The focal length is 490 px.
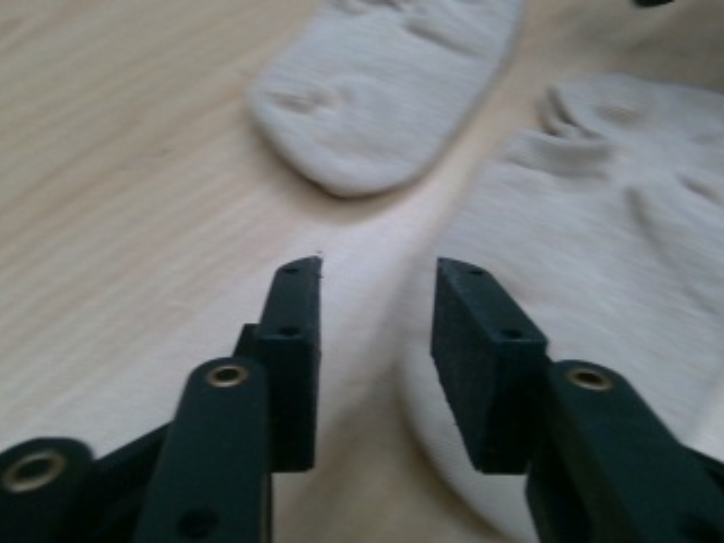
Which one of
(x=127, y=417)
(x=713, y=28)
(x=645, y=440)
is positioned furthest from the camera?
(x=713, y=28)

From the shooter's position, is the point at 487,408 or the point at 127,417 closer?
the point at 487,408

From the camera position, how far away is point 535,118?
0.629ft

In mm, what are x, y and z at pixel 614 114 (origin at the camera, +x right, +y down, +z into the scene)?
(94, -59, 189)

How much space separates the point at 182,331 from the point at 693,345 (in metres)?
0.14

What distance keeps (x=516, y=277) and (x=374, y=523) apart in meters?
0.08

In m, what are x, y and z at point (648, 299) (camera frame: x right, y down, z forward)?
(0.083, 0.008, 0.147)

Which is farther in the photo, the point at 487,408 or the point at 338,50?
the point at 338,50

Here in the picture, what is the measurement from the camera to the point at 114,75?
0.19 metres

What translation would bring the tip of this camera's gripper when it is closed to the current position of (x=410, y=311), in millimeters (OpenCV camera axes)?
(12, 4, 31)

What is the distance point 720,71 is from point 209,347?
0.759 ft

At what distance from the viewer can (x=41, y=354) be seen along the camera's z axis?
0.432 ft

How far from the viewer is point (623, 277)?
150 mm

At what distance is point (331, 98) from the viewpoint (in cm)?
19.2

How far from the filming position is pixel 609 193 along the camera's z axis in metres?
0.16

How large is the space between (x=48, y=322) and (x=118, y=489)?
0.10 meters

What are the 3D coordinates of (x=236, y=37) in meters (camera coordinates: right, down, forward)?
(-0.055, -0.102, 0.210)

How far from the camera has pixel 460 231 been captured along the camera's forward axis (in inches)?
6.25

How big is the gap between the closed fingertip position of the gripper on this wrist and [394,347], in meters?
0.03

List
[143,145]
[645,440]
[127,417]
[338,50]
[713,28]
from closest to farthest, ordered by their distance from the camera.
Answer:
[645,440] < [127,417] < [143,145] < [338,50] < [713,28]

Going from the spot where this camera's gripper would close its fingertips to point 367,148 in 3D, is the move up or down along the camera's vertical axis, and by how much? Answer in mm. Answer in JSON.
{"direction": "up", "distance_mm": 52}

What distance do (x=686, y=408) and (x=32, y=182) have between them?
21.3cm

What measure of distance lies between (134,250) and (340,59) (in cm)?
11.6

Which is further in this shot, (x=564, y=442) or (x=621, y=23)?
(x=621, y=23)

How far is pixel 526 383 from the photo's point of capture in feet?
0.24

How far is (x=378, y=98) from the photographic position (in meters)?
0.19

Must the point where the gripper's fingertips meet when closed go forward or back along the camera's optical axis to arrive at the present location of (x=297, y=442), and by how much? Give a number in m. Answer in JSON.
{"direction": "back", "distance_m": 0.035}
